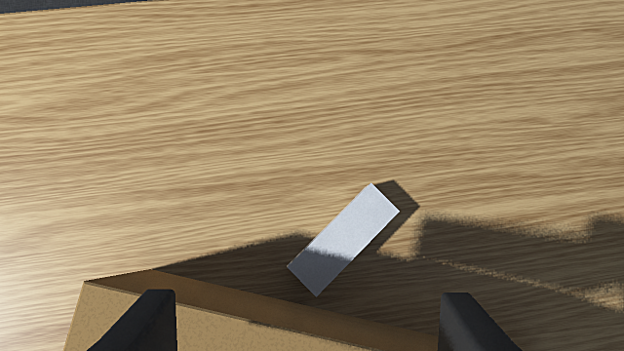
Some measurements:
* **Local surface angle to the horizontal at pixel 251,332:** 0 deg
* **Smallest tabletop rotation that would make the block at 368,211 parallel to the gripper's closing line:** 46 deg
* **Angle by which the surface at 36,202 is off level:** 0 deg
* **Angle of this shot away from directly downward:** 9 deg
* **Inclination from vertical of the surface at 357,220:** 90 deg
